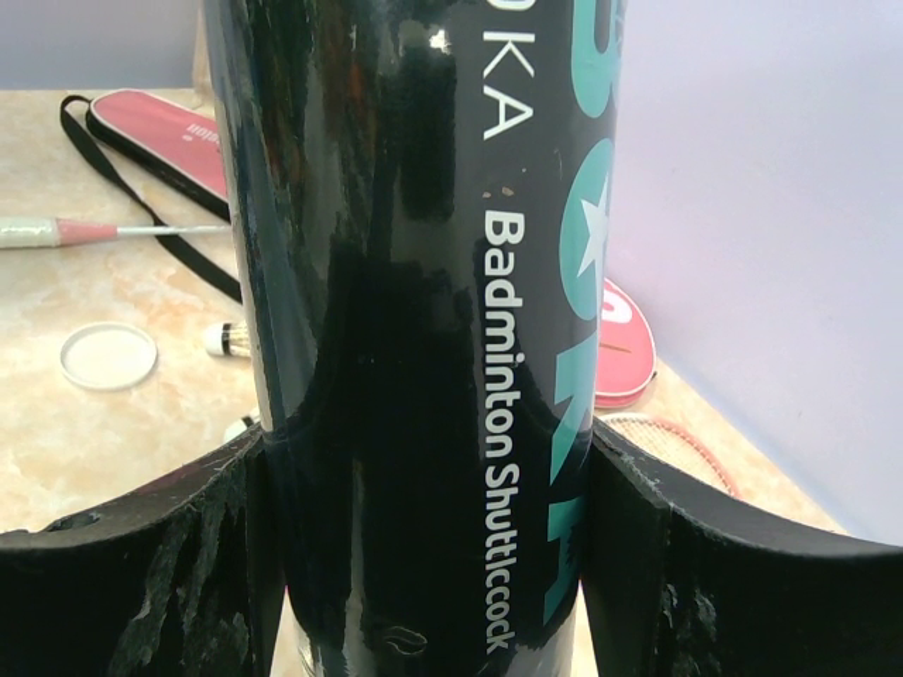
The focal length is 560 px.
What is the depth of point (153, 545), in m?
0.064
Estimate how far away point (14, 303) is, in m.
0.432
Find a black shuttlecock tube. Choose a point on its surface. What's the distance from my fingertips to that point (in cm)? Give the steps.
Where the fingertips would meet: at (437, 418), depth ≈ 14.9 cm
Black shuttlecock tube: at (418, 147), depth ≈ 7.0 cm
Ahead = object depth − fingertip depth = 7.0 − 14.9 = -7.9 cm
Right of the fingertips ≈ -0.1 cm
Down from the fingertips ≈ -4.5 cm
Distance = √(ahead² + right² + down²) = √((-7.9)² + (-0.1)² + (-4.5)²) = 9.1 cm
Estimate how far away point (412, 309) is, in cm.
7.8
